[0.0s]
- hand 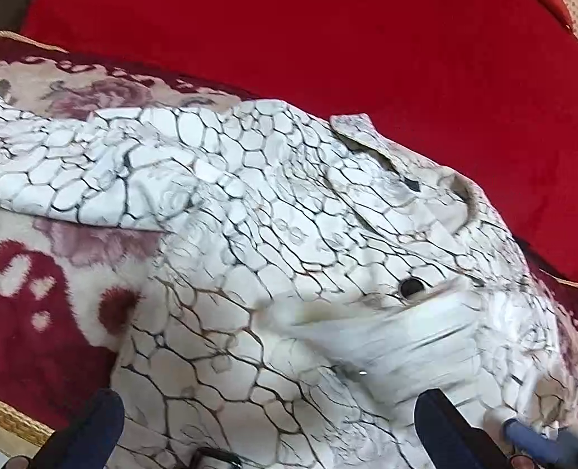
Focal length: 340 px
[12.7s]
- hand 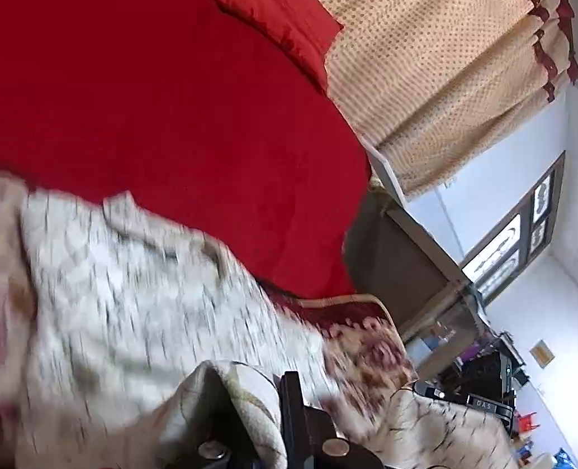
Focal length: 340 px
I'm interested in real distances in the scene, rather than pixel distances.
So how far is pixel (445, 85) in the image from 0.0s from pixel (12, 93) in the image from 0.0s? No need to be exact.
Looks like 26 inches.
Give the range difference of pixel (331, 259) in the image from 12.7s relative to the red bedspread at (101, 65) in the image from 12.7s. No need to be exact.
Something like 21 inches.
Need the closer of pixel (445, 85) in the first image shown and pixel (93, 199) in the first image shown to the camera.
It looks like pixel (93, 199) in the first image shown is nearer.
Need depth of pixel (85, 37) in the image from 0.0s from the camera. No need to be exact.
Pixel (85, 37) in the image from 0.0s sits about 18 inches away.
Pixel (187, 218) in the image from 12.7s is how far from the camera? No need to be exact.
It's 25 inches away.
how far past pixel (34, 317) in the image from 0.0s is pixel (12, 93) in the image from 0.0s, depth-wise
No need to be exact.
6 inches, approximately.
